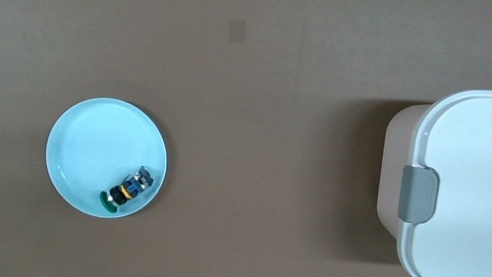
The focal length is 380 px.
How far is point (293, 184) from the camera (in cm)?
59.3
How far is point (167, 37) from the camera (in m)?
0.567
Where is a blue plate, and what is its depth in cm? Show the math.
Pixel: (90, 153)
Edges: (46, 158), (167, 158)
Span in the image = 167 - 46 = 121 px
Physical span ~ 18.8 cm
Distance = focal length * physical span / span in the image = 380 * 18.8 / 121 = 59.0 cm
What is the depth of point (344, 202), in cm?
59.4
